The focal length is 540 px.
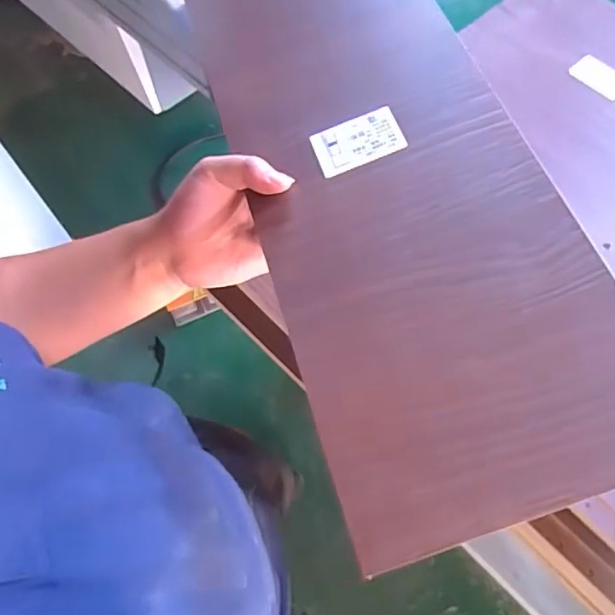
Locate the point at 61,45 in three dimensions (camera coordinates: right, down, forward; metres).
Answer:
(-0.909, -0.968, 2.030)

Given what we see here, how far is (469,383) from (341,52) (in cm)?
30.4

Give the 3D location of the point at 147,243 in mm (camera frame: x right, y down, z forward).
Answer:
(-116, -47, 399)

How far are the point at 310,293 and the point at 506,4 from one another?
580 mm

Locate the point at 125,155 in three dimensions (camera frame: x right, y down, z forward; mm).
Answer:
(-669, -558, 2018)

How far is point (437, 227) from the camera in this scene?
0.344m

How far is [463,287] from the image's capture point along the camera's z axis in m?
0.323

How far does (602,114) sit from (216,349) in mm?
1095

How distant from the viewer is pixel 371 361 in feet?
1.057

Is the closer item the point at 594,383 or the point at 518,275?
the point at 594,383

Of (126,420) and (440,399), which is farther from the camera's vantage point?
(126,420)

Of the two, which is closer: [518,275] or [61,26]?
[518,275]

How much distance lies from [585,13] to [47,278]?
2.284 feet

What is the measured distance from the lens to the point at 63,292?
1.336ft

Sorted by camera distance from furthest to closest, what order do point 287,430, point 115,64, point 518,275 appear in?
point 115,64
point 287,430
point 518,275

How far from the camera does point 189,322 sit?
60.49 inches

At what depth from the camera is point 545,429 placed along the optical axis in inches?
10.99

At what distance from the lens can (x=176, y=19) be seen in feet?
2.454

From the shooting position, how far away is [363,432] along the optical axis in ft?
0.992

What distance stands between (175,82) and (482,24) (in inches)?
41.72

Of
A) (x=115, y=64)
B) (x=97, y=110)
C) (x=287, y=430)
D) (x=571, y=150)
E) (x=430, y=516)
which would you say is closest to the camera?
(x=430, y=516)

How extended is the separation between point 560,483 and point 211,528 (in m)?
0.207

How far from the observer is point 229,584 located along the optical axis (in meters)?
0.340
